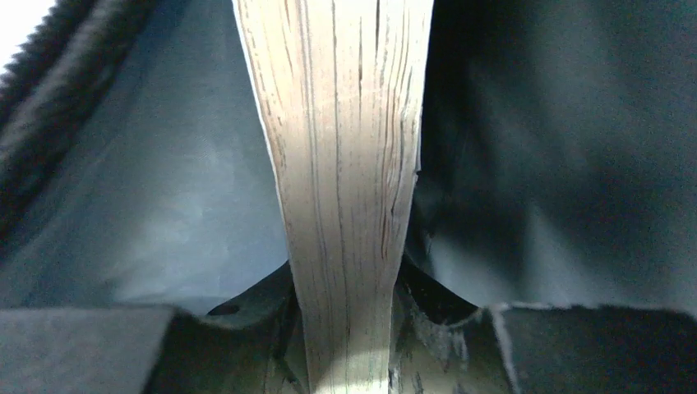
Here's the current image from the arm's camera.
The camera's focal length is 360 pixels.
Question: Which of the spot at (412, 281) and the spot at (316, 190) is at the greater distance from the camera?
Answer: The spot at (412, 281)

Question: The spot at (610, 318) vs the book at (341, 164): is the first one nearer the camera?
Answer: Yes

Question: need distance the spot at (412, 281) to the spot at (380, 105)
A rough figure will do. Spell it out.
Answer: Two inches

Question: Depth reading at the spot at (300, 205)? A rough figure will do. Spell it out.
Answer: Three inches

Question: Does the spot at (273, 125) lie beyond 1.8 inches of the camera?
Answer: Yes

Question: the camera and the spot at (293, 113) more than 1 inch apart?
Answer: Yes

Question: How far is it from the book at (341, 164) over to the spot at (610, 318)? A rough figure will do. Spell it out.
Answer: Two inches

